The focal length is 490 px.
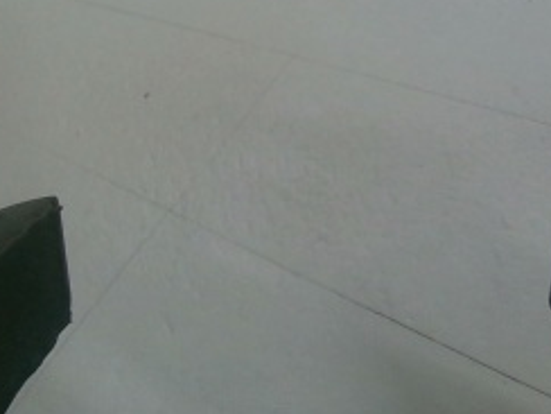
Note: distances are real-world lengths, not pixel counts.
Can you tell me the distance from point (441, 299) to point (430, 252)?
0.64 inches

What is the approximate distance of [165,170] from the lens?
19.7 cm

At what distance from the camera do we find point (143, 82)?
9.02 inches

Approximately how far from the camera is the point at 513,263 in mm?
155

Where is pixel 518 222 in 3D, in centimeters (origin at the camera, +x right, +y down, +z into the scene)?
(7.9, 0.5, 16.2)

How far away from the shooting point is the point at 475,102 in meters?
0.192

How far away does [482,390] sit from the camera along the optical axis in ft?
0.451

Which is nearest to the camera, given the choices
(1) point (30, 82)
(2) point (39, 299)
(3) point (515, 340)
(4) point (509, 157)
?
(2) point (39, 299)

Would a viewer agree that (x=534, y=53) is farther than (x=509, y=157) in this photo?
Yes

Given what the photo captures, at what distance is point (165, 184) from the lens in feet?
0.633

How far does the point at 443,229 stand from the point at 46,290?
126 millimetres

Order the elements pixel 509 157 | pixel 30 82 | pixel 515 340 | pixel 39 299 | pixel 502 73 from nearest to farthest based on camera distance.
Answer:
pixel 39 299, pixel 515 340, pixel 509 157, pixel 502 73, pixel 30 82

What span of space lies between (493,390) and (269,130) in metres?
0.120

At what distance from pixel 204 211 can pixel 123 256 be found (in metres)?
0.034

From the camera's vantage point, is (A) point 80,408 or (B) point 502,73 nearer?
(A) point 80,408

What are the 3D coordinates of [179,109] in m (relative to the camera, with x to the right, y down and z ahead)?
(-0.043, -0.043, 0.215)

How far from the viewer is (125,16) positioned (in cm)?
26.1

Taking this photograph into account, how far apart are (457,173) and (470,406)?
78 millimetres

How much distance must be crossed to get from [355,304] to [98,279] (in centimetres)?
9.0

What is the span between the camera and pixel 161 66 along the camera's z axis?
234mm

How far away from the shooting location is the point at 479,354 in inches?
5.62

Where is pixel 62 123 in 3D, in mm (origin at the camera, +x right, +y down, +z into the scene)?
(-98, -39, 222)

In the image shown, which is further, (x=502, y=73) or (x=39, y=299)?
(x=502, y=73)
